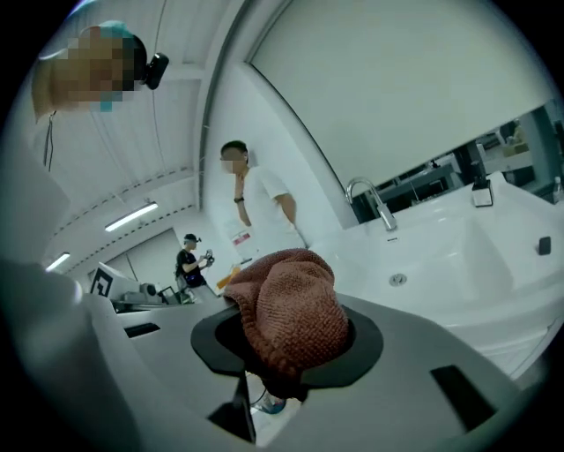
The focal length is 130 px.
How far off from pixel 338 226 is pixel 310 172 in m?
0.351

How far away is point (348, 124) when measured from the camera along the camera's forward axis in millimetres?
602

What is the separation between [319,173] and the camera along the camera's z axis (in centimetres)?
74.7

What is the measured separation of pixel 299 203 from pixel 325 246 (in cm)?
33.8

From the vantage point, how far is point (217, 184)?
190.5 centimetres

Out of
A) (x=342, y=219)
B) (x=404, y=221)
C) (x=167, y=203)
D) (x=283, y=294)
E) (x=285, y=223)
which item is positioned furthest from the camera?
(x=167, y=203)

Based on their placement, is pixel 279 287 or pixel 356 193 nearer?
pixel 279 287

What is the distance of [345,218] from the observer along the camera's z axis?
76.2 centimetres

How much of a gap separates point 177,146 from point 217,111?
3.345ft

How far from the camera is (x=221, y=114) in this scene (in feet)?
3.656

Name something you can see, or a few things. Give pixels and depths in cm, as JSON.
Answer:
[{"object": "cloth", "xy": [296, 314], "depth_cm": 5.9}]

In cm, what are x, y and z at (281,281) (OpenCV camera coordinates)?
(-0.2, 3.1, 7.0)

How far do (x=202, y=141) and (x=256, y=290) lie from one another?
8.110 ft

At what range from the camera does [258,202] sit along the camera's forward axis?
3.060 feet

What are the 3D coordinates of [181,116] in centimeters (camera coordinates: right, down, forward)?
(-134.2, -140.6, 118.1)

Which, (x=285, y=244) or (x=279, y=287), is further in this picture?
(x=285, y=244)

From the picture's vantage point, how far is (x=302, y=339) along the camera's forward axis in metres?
0.053

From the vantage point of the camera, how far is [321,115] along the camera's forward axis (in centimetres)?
68.0
